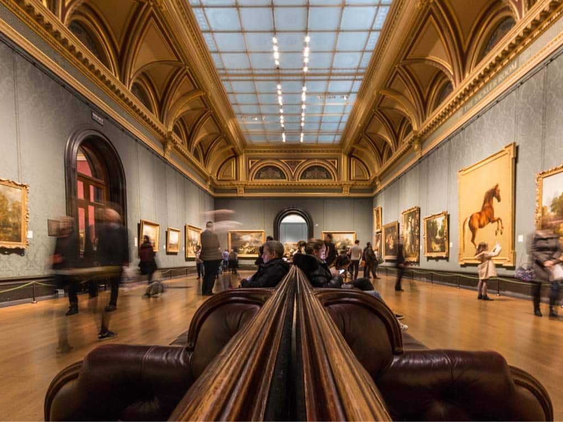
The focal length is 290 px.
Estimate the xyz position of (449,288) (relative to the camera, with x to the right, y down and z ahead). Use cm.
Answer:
(530, 245, 918)

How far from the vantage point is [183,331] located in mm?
3907

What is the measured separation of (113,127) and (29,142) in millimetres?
3184

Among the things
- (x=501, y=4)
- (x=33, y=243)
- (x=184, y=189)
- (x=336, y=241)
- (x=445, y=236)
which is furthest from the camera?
(x=336, y=241)

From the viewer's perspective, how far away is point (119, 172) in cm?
938

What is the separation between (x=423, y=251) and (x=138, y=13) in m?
13.0

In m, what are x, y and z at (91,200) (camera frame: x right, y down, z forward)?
(-5.81, -0.33, 9.04)

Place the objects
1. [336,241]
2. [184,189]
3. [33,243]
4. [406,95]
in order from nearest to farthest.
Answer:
1. [33,243]
2. [406,95]
3. [184,189]
4. [336,241]

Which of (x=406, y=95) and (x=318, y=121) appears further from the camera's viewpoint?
(x=318, y=121)

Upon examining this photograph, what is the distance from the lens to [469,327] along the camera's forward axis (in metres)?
4.15

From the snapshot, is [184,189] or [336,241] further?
[336,241]

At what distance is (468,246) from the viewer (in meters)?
8.81

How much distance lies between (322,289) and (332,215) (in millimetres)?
19740

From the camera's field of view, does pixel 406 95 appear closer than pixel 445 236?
No

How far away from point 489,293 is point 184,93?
13.1 meters

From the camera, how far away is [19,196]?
577cm

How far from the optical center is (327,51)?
37.8 feet

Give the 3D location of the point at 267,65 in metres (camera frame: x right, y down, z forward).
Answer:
(-0.58, -6.11, 12.25)

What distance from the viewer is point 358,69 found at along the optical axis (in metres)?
12.5

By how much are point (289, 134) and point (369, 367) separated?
61.2ft

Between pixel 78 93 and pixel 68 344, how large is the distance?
6764 millimetres

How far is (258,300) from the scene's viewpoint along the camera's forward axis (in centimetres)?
158

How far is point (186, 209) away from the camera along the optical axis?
1564 centimetres
